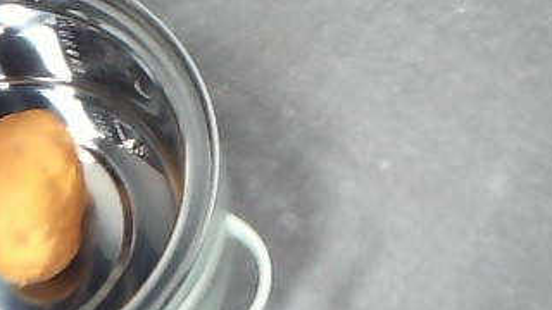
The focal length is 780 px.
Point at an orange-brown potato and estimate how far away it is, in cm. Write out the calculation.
Location: (23, 197)
Edges: (22, 112), (22, 285)
Span in the image = 285 - 112 = 173 px
Physical span ≈ 9.1 cm
Depth = focal length * physical span / span in the image = 780 * 9.1 / 173 = 41.0 cm
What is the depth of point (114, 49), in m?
0.41
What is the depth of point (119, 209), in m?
0.47
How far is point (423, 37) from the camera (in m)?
0.56
